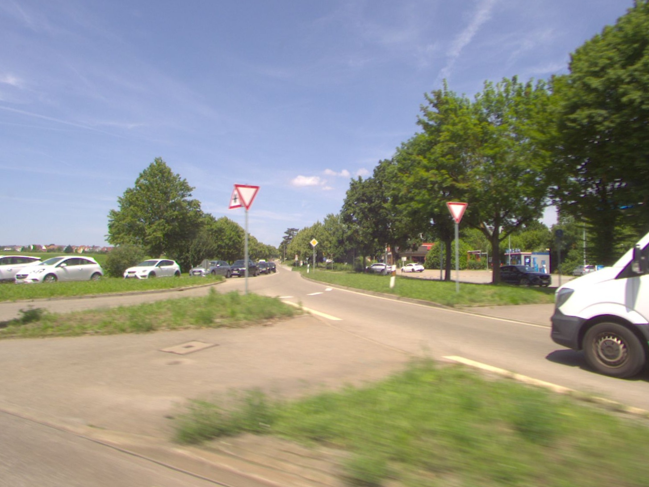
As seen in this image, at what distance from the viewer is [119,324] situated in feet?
26.4

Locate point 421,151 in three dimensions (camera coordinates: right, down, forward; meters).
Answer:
(6.13, -5.60, 27.80)

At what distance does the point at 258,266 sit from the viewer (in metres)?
46.8

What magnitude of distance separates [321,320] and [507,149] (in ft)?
52.2

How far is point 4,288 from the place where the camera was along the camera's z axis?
14807 mm

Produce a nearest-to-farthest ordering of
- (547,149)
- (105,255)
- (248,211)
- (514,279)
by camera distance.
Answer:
(248,211) < (547,149) < (514,279) < (105,255)

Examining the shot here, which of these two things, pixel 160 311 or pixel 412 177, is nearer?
pixel 160 311

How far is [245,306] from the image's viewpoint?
963 cm

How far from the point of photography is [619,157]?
1620cm

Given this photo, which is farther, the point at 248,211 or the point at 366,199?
the point at 366,199

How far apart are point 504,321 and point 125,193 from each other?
3772 cm

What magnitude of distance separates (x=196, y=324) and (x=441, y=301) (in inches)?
357

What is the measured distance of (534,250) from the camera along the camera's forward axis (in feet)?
259

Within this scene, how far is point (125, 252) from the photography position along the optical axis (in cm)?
3623

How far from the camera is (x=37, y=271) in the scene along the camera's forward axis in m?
20.3

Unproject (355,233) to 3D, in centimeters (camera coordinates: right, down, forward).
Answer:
(360, -105, 5071)

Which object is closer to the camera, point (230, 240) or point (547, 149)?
point (547, 149)

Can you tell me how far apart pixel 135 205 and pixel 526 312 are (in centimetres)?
3774

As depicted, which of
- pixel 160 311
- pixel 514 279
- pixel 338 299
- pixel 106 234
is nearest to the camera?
pixel 160 311

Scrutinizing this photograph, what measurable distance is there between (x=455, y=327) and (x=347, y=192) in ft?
152

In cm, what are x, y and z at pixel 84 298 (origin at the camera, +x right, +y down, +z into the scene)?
(-848, 188, 1542)

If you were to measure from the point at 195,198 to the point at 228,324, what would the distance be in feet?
126

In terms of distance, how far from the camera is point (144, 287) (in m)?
18.5
